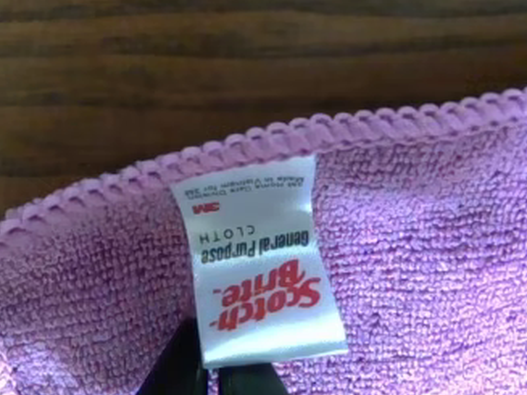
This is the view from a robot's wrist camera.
Quick check: width of the white tag seen at x=265, y=302? 20 mm
What would the white tag seen at x=265, y=302 measure tip to tip? 29 mm
